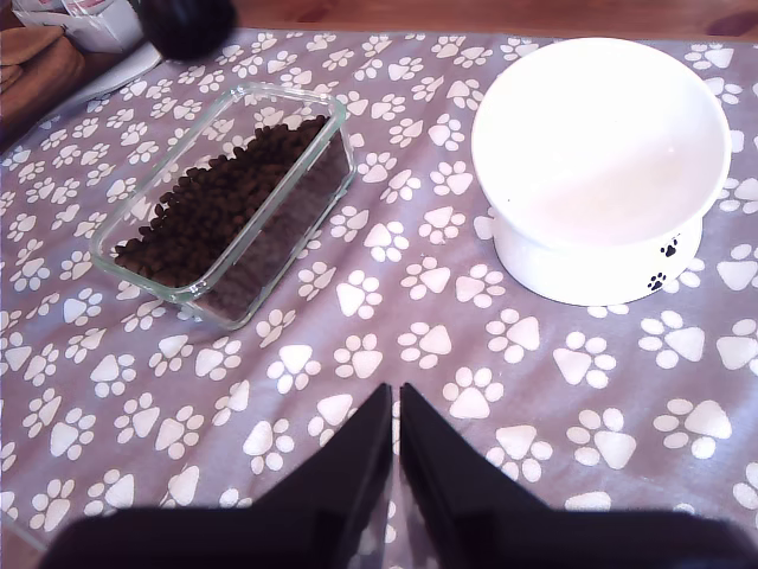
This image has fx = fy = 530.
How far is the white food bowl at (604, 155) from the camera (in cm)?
30.0
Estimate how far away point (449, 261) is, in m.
0.357
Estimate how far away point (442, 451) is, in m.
0.095
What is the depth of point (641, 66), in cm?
29.8
